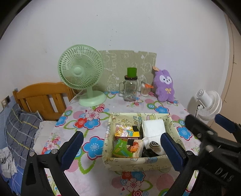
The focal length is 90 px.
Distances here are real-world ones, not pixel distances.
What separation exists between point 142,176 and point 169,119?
0.629 ft

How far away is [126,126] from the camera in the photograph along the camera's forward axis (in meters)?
0.291

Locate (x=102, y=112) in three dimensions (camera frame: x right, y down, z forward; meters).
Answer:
(-0.091, 0.033, 0.450)

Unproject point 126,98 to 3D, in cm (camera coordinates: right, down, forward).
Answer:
(2.8, -3.8, 52.3)

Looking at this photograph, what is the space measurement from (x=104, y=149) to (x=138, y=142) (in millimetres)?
87

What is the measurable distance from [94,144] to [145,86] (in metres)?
0.425

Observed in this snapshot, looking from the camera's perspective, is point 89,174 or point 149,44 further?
point 149,44

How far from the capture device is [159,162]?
0.165m

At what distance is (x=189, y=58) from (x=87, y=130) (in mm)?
839

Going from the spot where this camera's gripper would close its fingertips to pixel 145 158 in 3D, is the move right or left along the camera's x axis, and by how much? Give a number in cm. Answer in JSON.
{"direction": "right", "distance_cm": 4.8}

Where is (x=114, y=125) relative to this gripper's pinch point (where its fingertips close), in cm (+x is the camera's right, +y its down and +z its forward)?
(-2.2, 2.7, 15.7)

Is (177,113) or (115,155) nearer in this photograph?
(115,155)

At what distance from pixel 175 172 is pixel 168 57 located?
65.2cm

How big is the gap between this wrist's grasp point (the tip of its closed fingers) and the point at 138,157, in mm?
117

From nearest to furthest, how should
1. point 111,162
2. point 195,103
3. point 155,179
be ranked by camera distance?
point 111,162, point 155,179, point 195,103

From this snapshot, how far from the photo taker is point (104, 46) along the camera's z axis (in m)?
0.480

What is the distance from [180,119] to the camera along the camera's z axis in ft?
1.293

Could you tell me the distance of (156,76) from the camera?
0.543m

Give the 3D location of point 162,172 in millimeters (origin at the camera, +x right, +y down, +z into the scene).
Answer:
(123, 199, 202)

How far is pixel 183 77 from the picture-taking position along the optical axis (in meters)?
0.600

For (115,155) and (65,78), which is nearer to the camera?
(115,155)

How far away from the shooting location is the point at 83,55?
1.021 feet

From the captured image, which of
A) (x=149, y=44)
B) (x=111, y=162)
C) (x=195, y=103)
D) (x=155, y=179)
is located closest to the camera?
(x=111, y=162)

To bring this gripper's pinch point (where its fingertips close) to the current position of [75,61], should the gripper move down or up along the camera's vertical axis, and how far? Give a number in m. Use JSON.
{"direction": "up", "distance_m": 0.214}

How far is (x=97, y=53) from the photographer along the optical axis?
330 mm

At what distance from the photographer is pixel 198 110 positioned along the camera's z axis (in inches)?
23.45

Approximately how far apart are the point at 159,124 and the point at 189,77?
63.8 centimetres
